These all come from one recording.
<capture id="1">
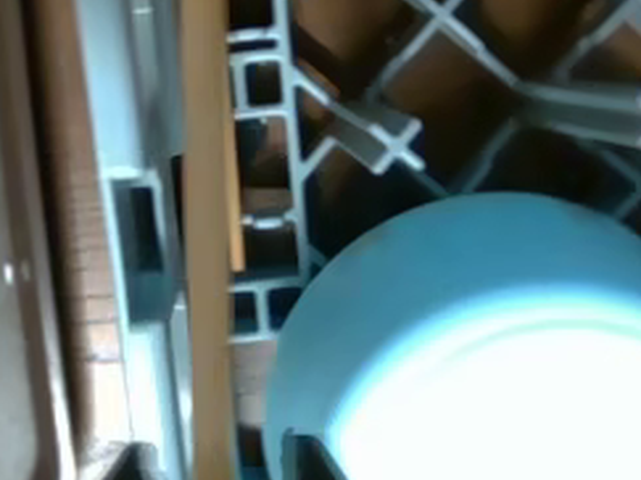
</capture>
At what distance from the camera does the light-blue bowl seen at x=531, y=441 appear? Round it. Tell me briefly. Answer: About 18 centimeters.
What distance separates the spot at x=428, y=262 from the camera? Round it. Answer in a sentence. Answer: Its depth is about 20 centimeters.
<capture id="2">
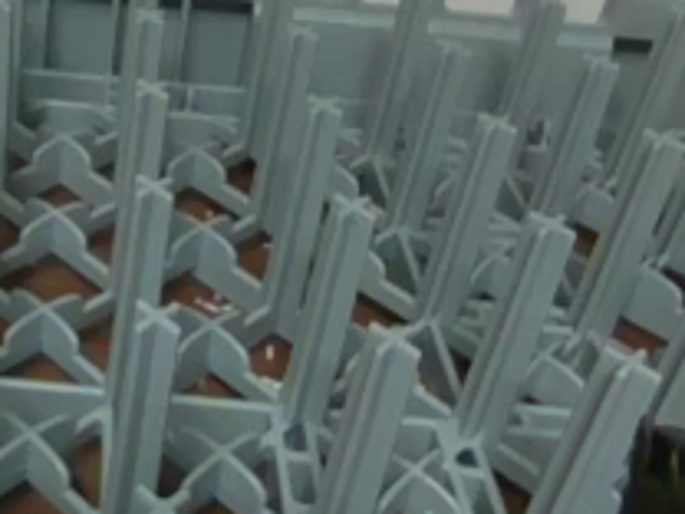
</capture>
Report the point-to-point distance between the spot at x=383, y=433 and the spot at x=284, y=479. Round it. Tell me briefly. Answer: Looks like 6 centimeters.
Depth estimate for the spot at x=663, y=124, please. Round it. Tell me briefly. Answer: Roughly 47 centimeters.
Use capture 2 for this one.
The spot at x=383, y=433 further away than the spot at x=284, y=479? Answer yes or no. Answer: no
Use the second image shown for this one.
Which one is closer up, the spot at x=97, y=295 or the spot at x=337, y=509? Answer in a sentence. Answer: The spot at x=337, y=509 is the nearer one.
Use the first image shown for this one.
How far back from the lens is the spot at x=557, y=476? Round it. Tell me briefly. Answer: Somewhere near 18 centimeters.
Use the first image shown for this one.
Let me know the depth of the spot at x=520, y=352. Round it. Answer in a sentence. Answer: It's roughly 18 centimeters from the lens.
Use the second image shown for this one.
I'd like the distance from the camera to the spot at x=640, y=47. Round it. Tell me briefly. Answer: Roughly 47 centimeters.
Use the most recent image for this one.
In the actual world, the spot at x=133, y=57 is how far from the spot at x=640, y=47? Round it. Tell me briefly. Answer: About 21 centimeters.
